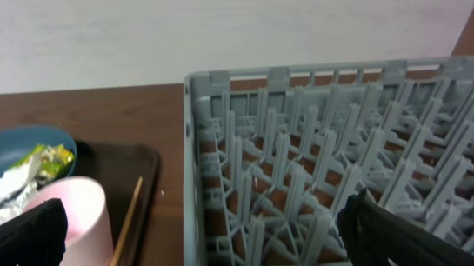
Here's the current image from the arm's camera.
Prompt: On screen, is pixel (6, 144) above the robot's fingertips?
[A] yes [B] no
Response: [A]

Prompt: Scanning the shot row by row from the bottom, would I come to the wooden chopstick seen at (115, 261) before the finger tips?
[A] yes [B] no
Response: [A]

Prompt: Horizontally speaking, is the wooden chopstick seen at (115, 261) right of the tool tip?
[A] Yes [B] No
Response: [B]

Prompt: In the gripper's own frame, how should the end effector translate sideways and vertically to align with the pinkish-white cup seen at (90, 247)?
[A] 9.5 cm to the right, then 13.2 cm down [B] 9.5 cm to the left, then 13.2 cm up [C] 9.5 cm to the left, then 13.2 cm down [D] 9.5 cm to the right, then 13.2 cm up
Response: [C]

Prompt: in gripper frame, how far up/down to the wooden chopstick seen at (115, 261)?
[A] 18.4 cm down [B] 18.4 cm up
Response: [A]

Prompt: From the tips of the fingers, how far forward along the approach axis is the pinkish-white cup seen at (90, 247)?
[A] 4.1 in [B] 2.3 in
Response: [A]

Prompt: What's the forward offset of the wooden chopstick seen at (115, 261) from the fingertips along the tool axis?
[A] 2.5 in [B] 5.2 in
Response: [B]

